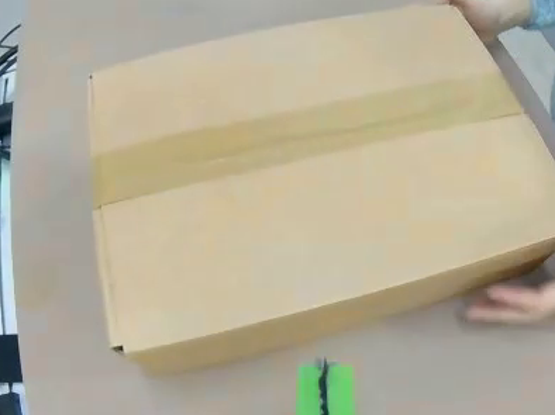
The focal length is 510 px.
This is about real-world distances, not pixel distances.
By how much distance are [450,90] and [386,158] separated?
0.308ft

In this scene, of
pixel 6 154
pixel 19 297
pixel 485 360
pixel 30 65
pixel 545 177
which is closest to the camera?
pixel 545 177

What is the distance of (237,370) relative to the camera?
0.392 metres

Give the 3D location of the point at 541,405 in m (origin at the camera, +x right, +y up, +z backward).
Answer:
(0.229, -0.168, -0.368)

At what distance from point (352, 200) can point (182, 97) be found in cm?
16.1

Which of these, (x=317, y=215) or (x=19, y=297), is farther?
(x=19, y=297)

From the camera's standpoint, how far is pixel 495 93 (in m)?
0.396

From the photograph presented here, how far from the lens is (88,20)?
0.600m

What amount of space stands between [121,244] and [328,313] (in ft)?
0.490

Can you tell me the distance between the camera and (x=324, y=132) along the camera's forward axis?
1.228ft

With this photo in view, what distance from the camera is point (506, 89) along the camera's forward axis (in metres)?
0.399

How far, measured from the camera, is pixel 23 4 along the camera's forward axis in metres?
1.974

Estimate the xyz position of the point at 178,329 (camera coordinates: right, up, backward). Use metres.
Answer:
(-0.063, -0.076, -0.305)

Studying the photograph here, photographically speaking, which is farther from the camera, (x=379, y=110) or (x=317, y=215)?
(x=379, y=110)

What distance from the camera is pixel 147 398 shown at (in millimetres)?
381

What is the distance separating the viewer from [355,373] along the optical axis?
38.9cm

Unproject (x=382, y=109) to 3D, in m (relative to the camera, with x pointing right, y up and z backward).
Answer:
(0.082, 0.078, -0.385)

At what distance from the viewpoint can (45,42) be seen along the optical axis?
0.585 meters

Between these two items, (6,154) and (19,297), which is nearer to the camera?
(19,297)

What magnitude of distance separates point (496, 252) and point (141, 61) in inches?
12.92

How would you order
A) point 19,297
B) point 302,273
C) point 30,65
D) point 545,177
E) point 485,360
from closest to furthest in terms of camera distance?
point 302,273 < point 545,177 < point 485,360 < point 19,297 < point 30,65

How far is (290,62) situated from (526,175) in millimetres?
211

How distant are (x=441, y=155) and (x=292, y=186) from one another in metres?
0.116
